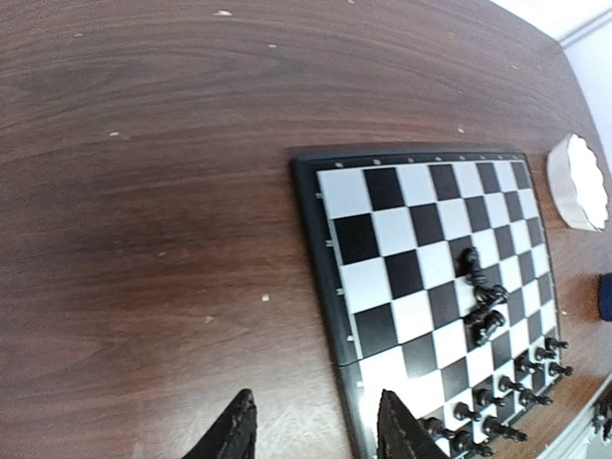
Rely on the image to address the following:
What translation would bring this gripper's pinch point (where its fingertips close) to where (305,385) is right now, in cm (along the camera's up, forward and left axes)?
(-4.6, 11.0, 0.7)

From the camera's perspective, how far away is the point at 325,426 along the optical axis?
202 mm

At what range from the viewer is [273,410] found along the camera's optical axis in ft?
0.632

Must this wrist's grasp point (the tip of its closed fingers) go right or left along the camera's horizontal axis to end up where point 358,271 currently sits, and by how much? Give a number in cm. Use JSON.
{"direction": "right", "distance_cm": 2.8}

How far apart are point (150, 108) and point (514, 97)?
0.431 metres

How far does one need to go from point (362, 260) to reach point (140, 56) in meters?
0.226

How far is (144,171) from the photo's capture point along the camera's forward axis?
18.8 centimetres

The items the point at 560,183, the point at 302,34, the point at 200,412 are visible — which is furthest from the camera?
the point at 560,183

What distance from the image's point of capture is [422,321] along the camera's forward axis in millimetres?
223

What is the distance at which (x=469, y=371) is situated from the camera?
0.764 feet

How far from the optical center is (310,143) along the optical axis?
23.1 cm

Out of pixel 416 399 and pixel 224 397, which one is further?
pixel 416 399

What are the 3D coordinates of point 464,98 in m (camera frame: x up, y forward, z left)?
(0.155, 0.307, -0.165)

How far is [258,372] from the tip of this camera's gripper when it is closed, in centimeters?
11.3

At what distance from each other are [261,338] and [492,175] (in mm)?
254

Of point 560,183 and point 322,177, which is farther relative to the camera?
point 560,183

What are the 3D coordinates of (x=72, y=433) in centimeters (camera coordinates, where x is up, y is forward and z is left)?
(-12.7, 14.3, 15.9)

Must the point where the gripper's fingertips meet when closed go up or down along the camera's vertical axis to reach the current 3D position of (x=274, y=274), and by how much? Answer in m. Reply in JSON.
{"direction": "up", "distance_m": 0.029}

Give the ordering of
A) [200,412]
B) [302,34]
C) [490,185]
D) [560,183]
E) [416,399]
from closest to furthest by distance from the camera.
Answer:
[200,412] → [416,399] → [302,34] → [490,185] → [560,183]

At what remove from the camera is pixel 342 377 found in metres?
0.198

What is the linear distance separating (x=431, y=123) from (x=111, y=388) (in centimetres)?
33.5

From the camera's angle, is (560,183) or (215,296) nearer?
(215,296)

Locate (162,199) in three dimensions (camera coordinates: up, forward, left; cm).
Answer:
(2.5, 19.0, 9.8)

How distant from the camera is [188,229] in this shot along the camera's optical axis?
0.193 m

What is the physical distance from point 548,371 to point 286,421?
0.295 meters

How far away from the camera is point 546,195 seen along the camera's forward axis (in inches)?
13.38
